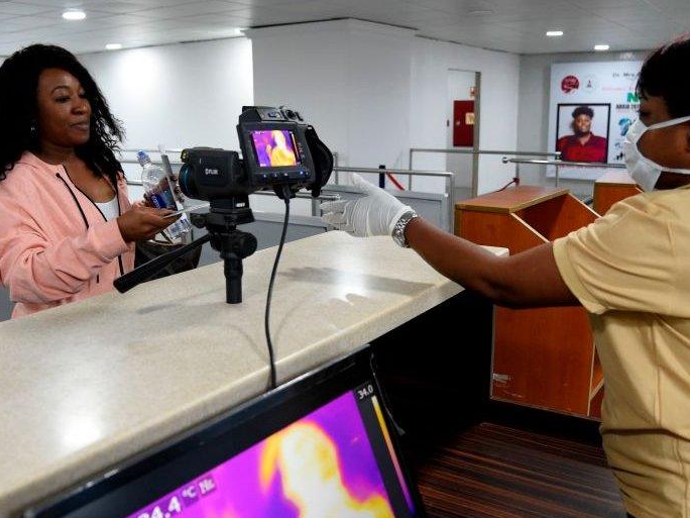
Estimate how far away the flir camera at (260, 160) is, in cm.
102.1
